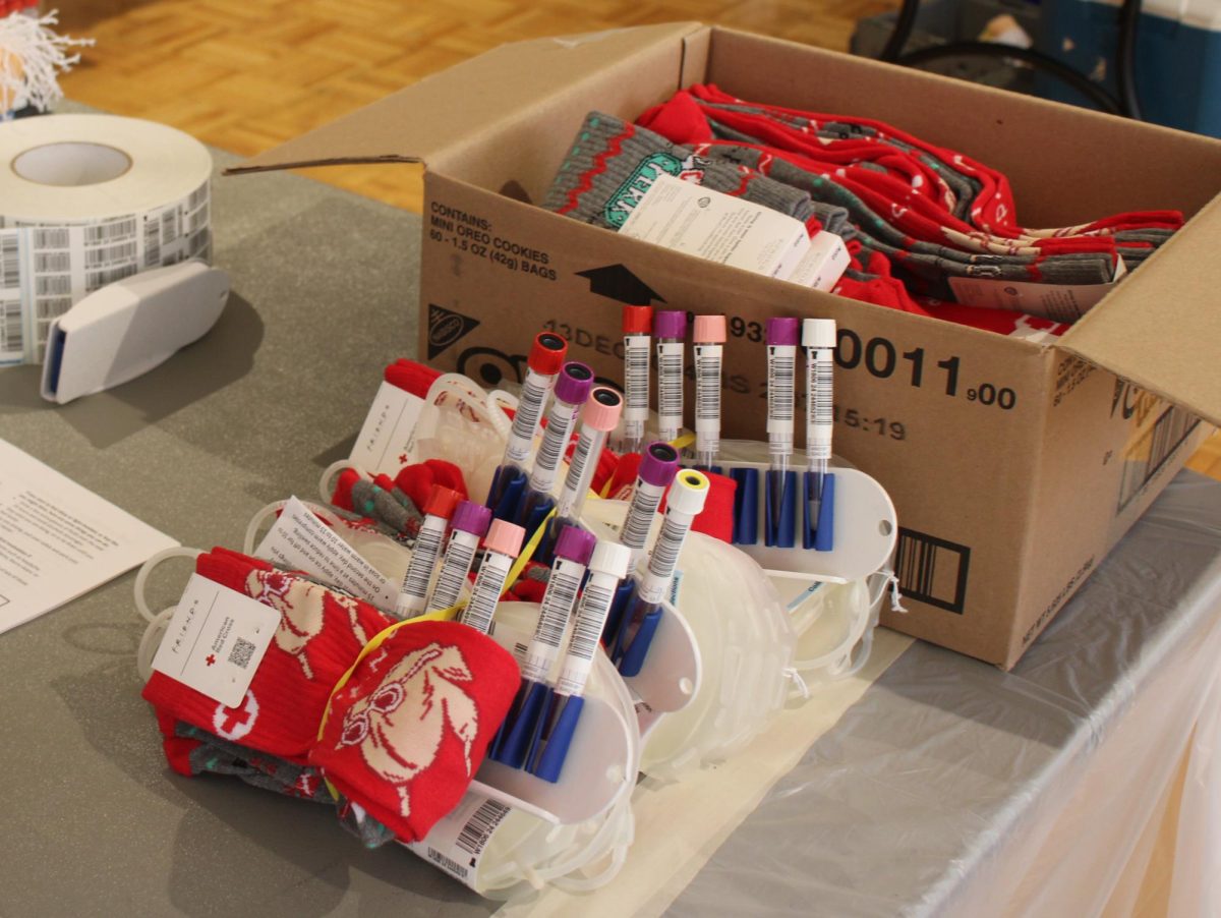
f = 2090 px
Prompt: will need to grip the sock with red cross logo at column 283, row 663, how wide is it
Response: 4.1 in

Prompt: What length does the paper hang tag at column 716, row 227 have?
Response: 3.7 in

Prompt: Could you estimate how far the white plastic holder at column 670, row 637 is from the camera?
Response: 36.1 in

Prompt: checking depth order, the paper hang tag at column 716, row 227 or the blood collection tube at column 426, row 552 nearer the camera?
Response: the blood collection tube

